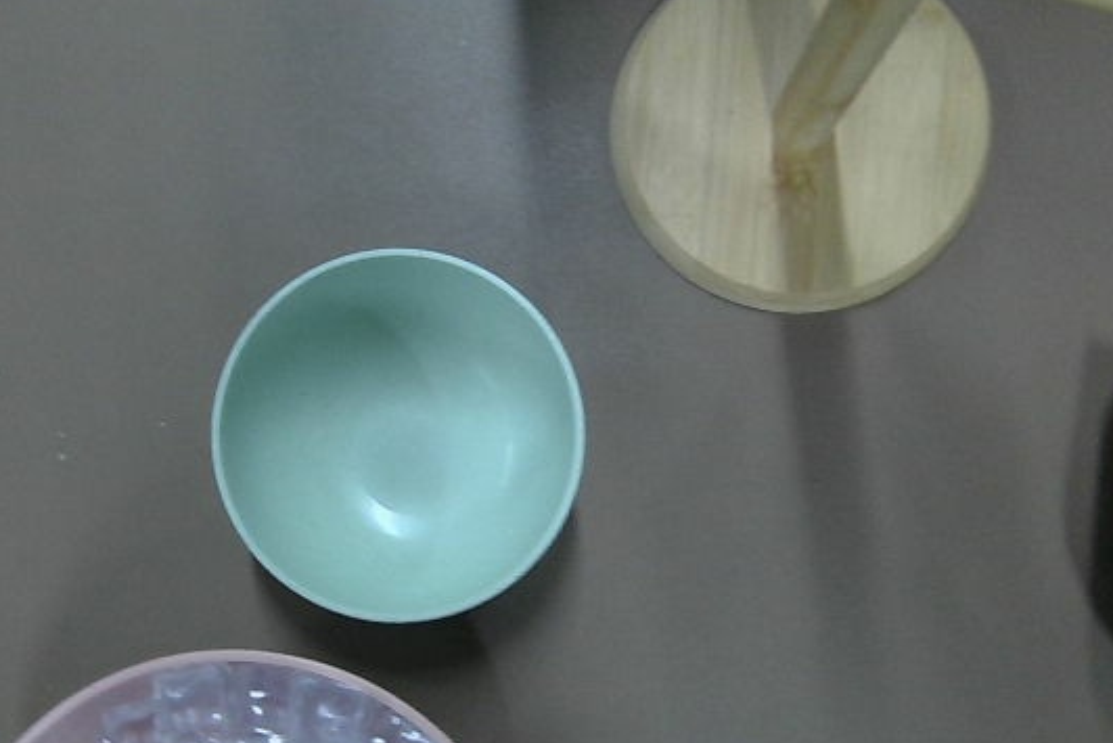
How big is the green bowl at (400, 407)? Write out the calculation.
True size ≈ 13.5 cm
Edge pixels: (397, 250), (397, 620)
Apparent size = 620 − 250 = 370 px
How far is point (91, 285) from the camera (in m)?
0.421
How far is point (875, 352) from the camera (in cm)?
39.3
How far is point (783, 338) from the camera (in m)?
0.396
